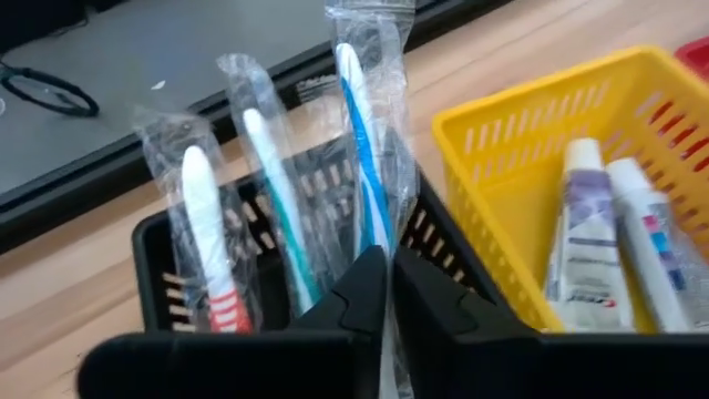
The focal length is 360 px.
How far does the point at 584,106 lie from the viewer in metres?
0.173

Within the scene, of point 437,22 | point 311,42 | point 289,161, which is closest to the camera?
point 289,161

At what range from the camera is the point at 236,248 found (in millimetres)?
141

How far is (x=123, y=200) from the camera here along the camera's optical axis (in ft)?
0.681

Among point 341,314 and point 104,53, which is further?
point 104,53

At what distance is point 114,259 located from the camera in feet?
0.622

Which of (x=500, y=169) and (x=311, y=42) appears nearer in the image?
(x=500, y=169)

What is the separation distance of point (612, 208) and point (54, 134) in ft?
5.912

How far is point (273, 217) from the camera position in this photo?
0.138 meters

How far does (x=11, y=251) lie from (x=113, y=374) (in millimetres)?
230

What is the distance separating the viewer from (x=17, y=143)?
1377 millimetres

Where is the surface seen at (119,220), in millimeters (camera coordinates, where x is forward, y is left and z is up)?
(201, 135, -10)

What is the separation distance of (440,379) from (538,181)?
0.155m

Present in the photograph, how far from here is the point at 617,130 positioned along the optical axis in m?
0.180

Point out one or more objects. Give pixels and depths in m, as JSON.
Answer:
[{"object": "black basket", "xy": [166, 249], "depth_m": 0.141}, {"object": "wrapped toothbrush", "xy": [360, 133], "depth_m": 0.124}]

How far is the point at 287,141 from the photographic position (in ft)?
0.474

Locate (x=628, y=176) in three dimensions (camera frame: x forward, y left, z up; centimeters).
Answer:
(16.8, -12.8, 1.2)

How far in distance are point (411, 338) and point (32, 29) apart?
91.14 inches
